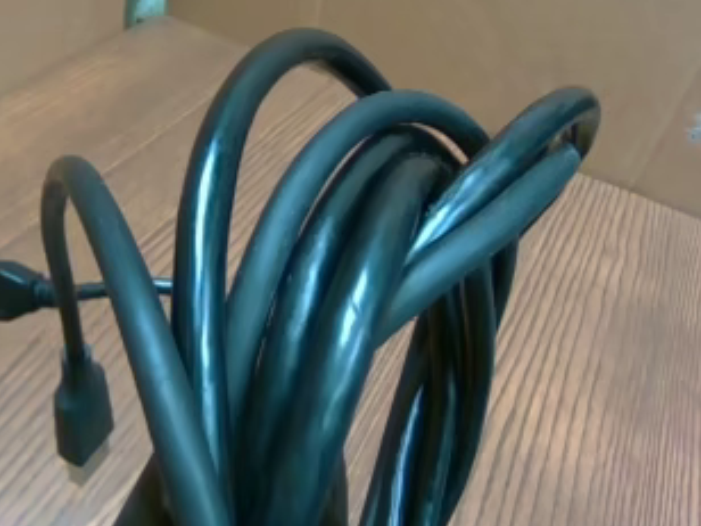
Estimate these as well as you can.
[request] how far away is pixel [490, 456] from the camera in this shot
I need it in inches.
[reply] 20.5 inches.
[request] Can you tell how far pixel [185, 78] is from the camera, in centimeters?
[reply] 80.9 centimeters.
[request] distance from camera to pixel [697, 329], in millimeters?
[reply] 664 millimeters.
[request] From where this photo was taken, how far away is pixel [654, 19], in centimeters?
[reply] 69.9 centimeters.
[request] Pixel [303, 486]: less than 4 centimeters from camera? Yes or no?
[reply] No.
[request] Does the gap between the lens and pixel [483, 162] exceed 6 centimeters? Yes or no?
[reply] Yes.
